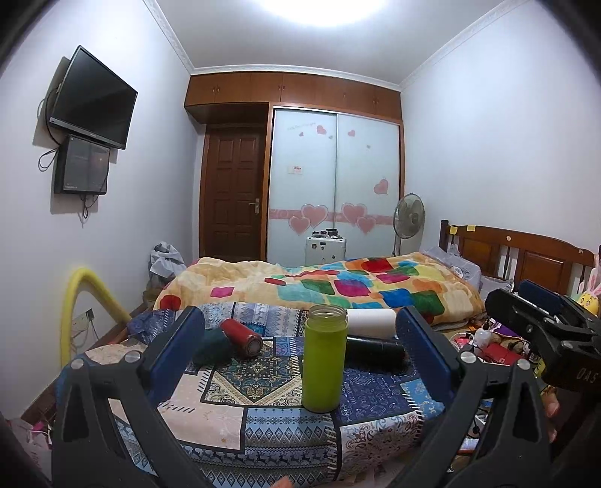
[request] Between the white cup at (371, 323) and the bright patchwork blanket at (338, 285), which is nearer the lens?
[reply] white cup
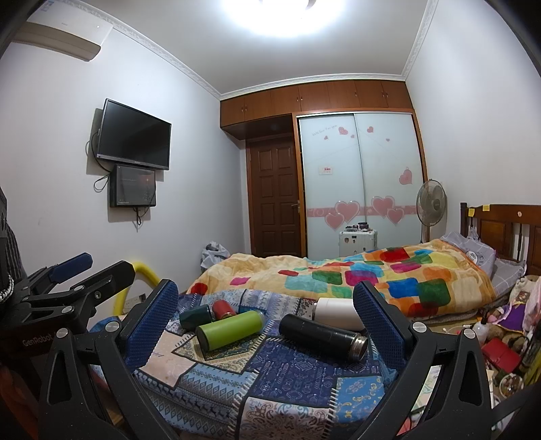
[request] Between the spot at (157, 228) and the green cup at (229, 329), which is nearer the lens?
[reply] green cup at (229, 329)
